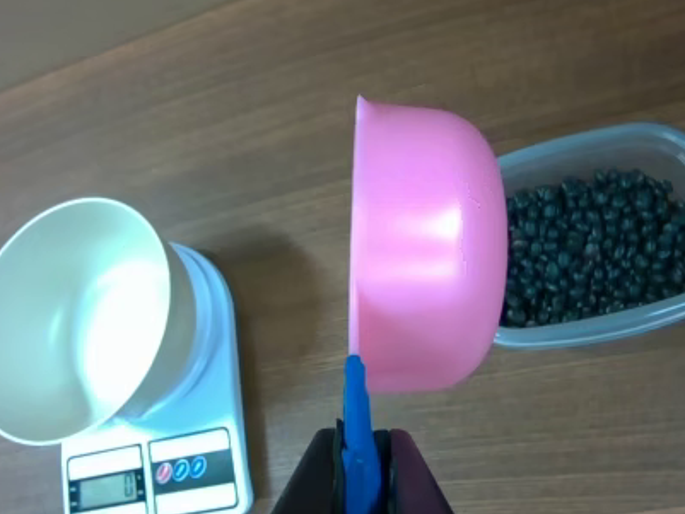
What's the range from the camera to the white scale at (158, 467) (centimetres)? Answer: It's about 41.0cm away.
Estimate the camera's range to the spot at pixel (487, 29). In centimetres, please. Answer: I'd say 45.7cm.
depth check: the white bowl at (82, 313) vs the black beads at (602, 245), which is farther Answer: The white bowl is deeper.
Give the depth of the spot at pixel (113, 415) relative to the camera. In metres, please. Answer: I'd say 0.340m.
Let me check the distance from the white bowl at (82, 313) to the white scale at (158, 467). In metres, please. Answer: My estimate is 0.136m.
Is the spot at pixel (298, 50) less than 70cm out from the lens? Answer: yes
